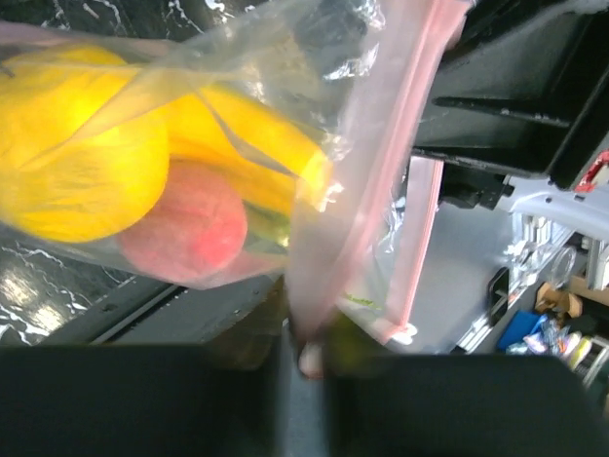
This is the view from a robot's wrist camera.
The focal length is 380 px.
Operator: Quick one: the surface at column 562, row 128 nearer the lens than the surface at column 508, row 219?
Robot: yes
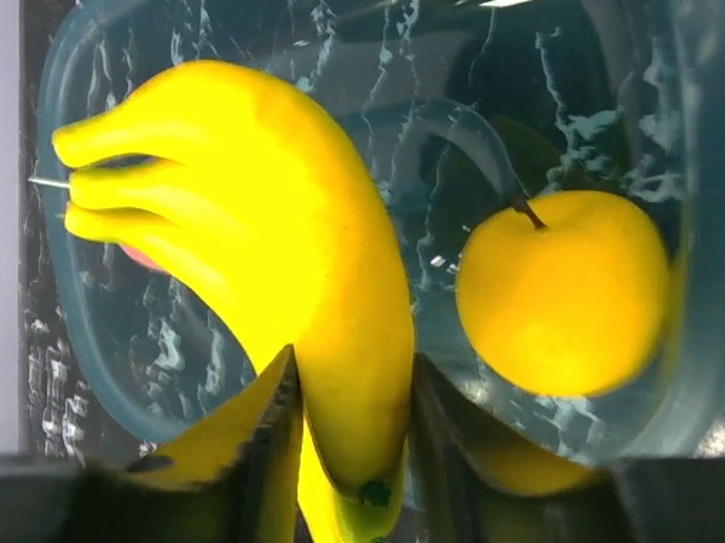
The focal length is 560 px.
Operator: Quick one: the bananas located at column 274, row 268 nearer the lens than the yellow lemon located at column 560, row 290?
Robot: yes
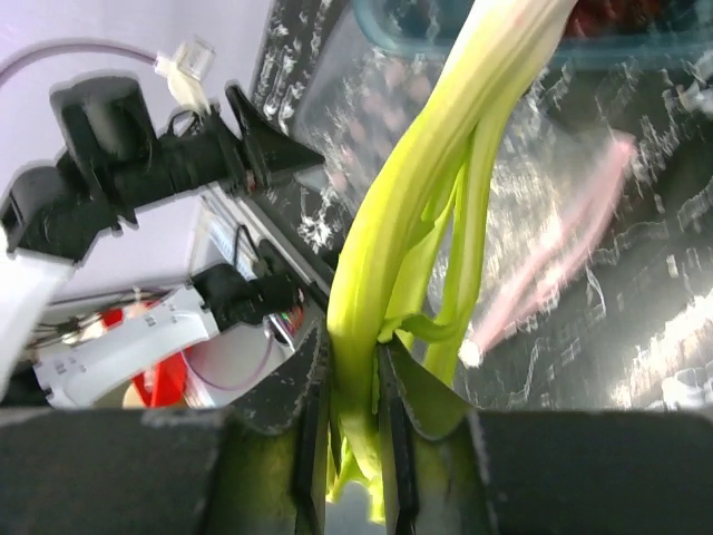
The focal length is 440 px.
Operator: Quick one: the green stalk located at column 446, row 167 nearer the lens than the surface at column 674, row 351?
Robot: yes
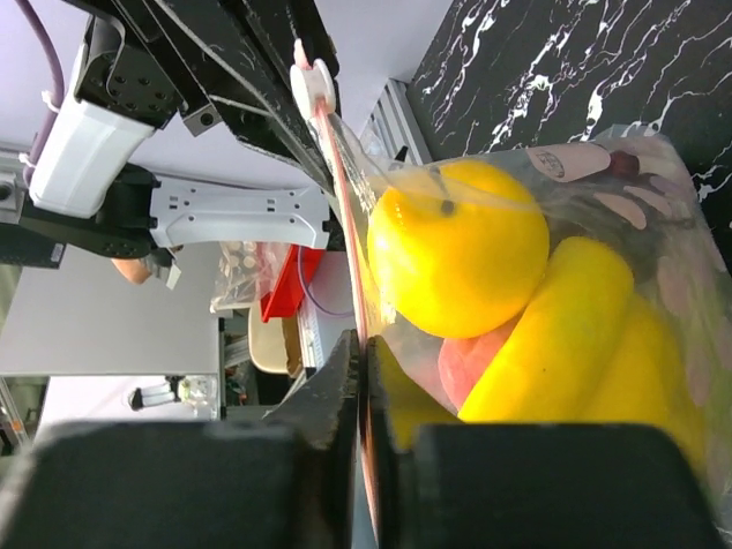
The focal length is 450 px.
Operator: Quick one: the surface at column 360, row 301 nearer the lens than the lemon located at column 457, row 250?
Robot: yes
